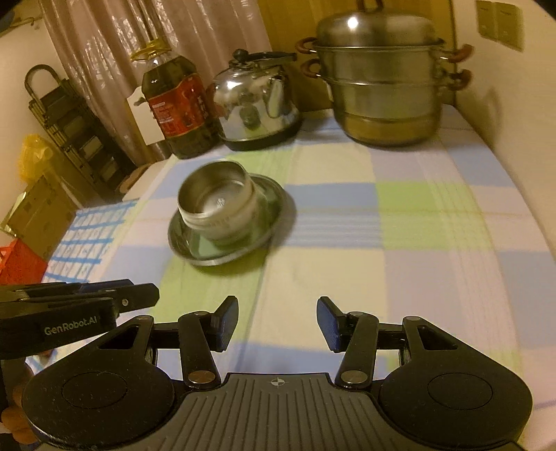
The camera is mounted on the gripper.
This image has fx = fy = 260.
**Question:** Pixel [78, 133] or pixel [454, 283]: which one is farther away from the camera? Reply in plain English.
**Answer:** Pixel [78, 133].

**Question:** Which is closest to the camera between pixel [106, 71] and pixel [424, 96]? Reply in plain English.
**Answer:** It looks like pixel [424, 96] is nearer.

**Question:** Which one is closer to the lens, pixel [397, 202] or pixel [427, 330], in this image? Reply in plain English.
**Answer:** The closer one is pixel [427, 330].

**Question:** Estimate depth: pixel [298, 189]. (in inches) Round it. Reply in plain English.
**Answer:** Somewhere near 18 inches.

